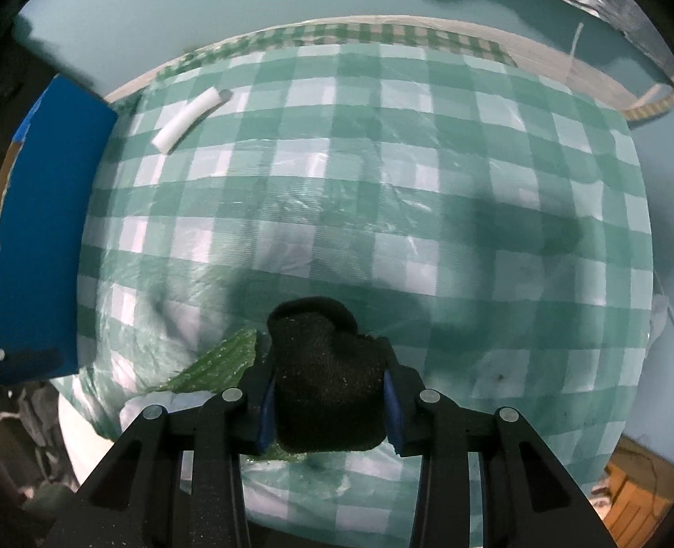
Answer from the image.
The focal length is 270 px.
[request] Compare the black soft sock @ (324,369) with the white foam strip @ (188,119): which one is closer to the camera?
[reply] the black soft sock
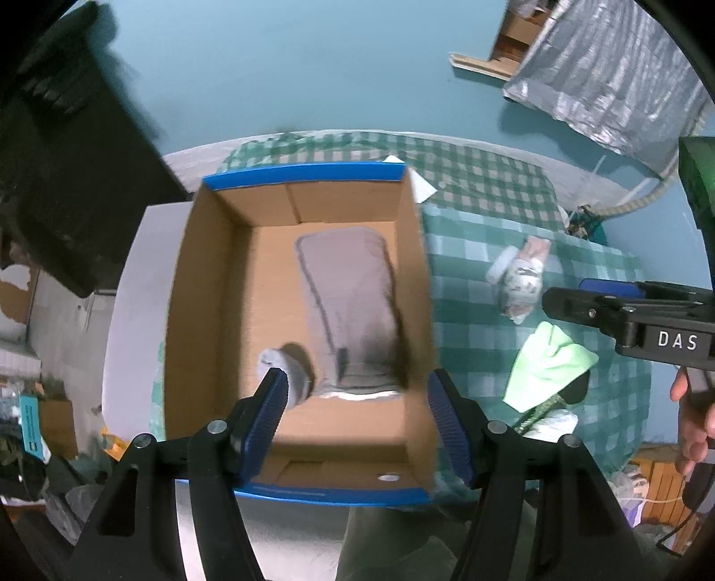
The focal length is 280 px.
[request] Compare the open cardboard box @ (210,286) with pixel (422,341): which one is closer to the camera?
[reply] pixel (422,341)
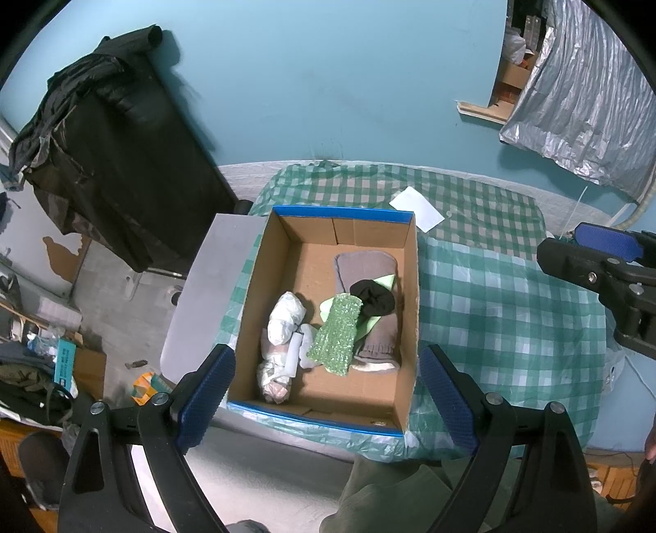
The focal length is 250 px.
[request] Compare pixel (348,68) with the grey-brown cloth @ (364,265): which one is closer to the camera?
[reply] the grey-brown cloth @ (364,265)
